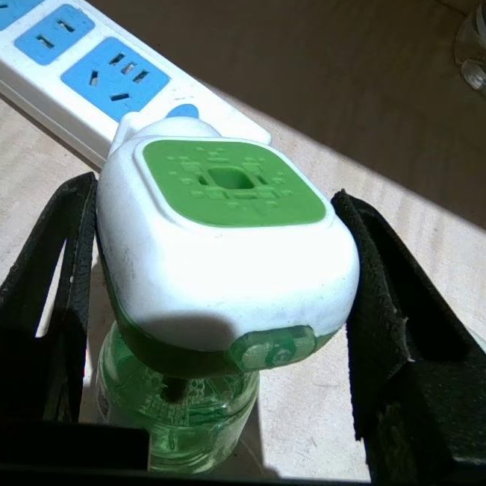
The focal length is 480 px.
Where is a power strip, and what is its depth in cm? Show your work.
Position in the image: (33, 40)
Edges: (43, 125), (115, 24)
Size in the image = sqrt((115 - 43)^2 + (125 - 24)^2) = 124 px
Actual size ≈ 5.6 cm
Depth = focal length * actual size / size in the image = 480 * 5.6 / 124 = 21.7 cm
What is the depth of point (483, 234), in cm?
24.8
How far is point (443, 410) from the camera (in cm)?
7.0
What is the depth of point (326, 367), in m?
0.204
